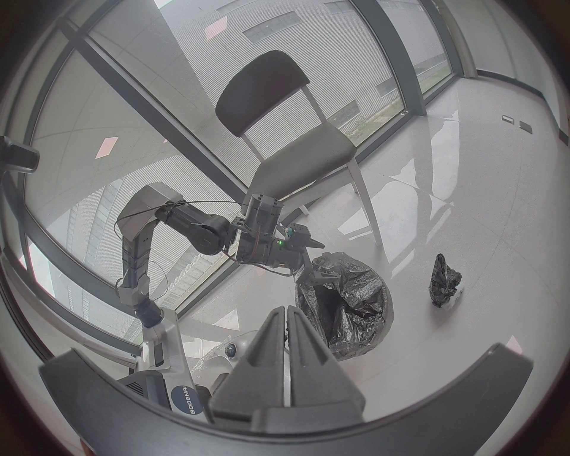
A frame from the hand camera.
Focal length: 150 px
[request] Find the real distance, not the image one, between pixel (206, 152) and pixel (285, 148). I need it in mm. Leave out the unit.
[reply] 391
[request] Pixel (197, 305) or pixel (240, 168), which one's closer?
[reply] pixel (240, 168)
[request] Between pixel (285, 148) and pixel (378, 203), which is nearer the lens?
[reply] pixel (285, 148)
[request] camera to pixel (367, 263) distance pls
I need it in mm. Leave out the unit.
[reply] 555
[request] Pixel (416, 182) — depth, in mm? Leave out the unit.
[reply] 585
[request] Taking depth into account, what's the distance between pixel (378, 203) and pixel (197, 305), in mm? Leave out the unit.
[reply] 1475
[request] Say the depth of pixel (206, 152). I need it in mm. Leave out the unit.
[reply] 646
